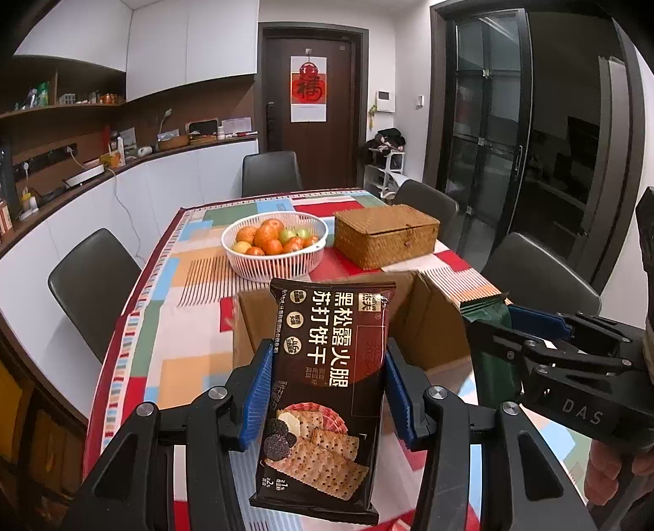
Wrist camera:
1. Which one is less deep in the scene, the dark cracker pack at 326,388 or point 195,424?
point 195,424
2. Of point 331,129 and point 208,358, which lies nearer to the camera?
point 208,358
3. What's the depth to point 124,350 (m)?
about 0.35 m
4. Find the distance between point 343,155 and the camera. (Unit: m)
about 2.40 m
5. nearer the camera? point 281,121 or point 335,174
point 281,121
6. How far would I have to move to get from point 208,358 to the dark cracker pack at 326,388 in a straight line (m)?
about 0.35 m
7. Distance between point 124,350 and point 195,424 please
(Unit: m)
about 0.46 m
